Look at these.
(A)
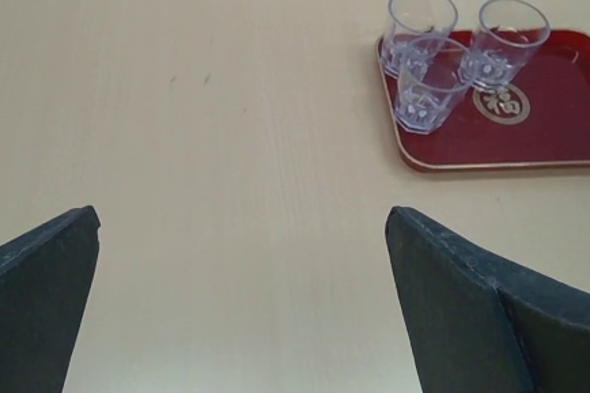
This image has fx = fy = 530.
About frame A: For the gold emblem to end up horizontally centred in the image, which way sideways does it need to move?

left

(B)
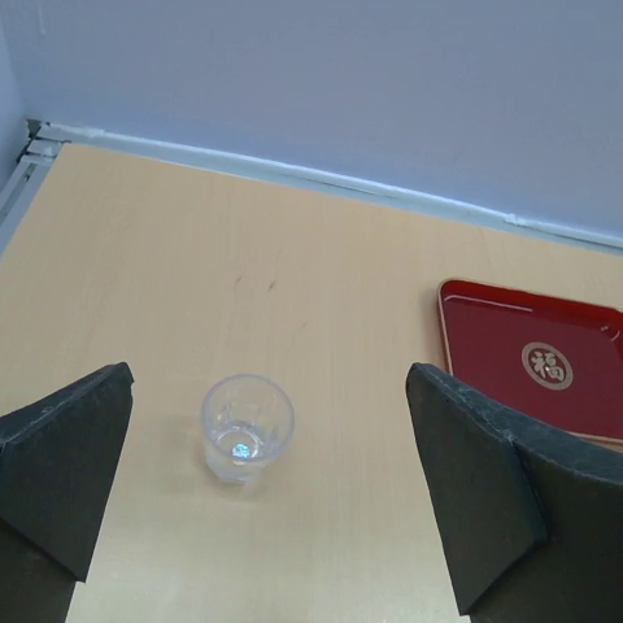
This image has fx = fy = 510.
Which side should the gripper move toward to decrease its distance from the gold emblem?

right

